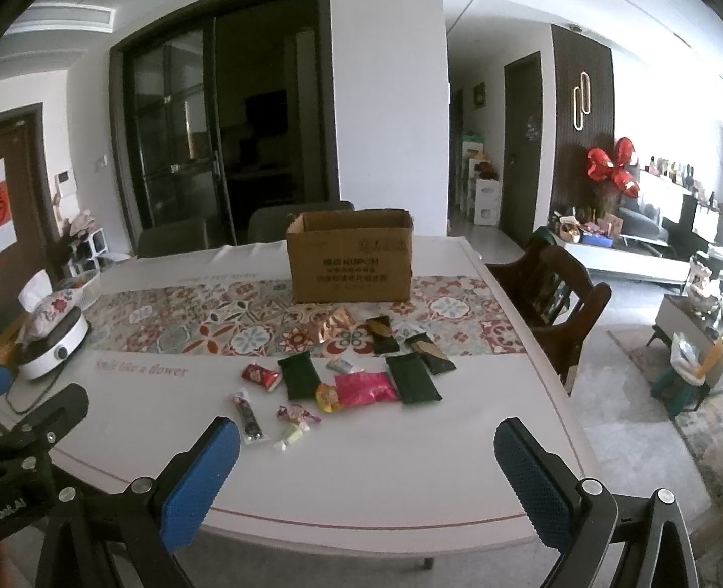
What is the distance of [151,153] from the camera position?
162.5 centimetres

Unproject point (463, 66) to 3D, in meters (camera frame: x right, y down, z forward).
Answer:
(1.442, -3.374, 3.488)

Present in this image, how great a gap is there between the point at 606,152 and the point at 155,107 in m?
3.520

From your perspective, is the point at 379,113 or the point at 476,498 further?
the point at 379,113

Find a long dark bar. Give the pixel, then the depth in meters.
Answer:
(247, 416), 0.351 meters

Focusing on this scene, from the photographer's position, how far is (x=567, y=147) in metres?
1.993

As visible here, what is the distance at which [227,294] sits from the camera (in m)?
0.687

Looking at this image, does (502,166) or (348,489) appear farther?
(502,166)

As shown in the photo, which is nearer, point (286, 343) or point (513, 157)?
point (286, 343)

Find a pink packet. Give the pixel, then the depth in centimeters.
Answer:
(364,388), 37.6 centimeters

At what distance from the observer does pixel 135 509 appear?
4.7 centimetres

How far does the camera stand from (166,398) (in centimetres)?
39.4

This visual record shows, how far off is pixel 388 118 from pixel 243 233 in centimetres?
115.4

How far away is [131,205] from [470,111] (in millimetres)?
4386

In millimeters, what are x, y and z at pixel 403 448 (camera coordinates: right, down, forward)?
(47, 172, 318)

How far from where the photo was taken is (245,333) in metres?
0.539

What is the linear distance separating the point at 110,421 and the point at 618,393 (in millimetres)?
1944

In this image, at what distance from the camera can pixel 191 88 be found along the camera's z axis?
1430mm

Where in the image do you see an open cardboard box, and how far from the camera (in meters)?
(350, 263), 0.571 meters

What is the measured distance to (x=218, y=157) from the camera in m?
1.643
